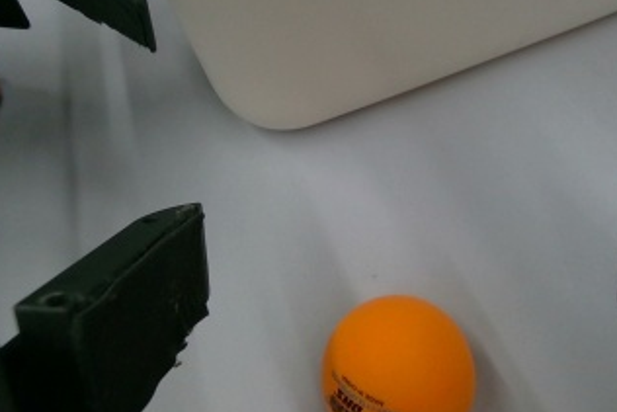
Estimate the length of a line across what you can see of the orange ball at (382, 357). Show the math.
Physical size ≈ 3.7 cm
Endpoints: (325, 357), (471, 357)
Apparent size = 471 - 325 = 146 px
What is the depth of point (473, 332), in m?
0.137
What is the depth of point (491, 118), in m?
0.189
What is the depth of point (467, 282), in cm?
14.7
